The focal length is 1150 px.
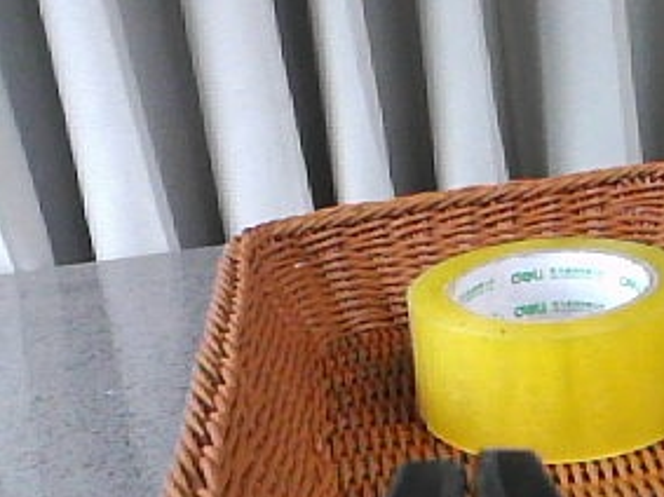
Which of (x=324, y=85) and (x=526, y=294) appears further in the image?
(x=324, y=85)

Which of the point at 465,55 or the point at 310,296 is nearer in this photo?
the point at 310,296

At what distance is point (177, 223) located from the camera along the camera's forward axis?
79.4cm

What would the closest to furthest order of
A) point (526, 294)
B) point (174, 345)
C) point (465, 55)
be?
1. point (526, 294)
2. point (174, 345)
3. point (465, 55)

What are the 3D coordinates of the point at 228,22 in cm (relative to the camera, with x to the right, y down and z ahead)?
(-6.4, -14.3, 74.1)

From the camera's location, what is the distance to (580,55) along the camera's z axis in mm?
747

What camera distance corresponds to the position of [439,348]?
16.09 inches

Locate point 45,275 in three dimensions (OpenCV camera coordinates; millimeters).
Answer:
(-178, 17, 758)

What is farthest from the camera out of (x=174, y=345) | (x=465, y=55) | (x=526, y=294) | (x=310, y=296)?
(x=465, y=55)

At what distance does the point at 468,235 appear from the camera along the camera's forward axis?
0.55 metres

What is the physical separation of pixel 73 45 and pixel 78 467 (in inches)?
13.65

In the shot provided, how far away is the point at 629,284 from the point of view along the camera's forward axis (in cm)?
44.2

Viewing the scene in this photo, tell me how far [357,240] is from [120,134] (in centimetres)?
26.5

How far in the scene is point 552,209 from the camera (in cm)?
55.0

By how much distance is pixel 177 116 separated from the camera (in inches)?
30.85

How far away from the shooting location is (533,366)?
1.260ft

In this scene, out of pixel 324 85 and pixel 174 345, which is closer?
pixel 174 345

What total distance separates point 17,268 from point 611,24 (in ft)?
1.37

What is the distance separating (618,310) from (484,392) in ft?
0.18

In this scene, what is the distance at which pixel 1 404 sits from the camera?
1.837ft

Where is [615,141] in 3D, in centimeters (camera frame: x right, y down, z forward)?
(19.1, -7.2, 76.0)

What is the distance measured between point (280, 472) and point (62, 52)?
1.503 feet

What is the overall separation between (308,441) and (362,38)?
386 millimetres
